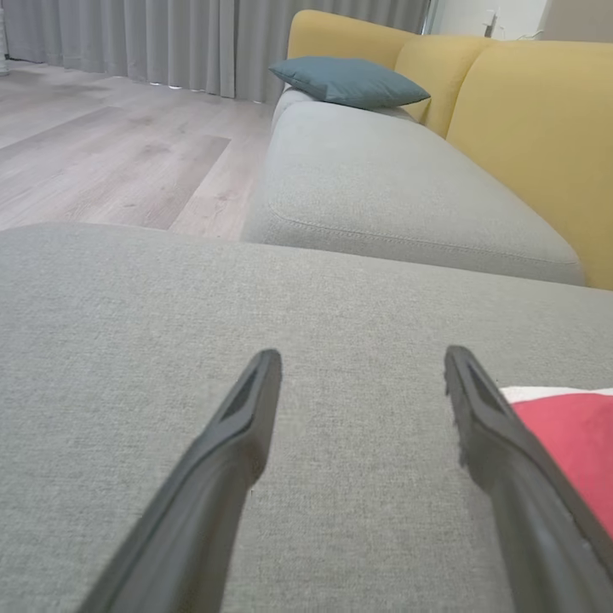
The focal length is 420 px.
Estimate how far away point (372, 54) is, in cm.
243.9
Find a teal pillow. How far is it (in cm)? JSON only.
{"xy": [350, 82], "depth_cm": 149.7}
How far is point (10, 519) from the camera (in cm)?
16.1
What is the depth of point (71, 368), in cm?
22.9
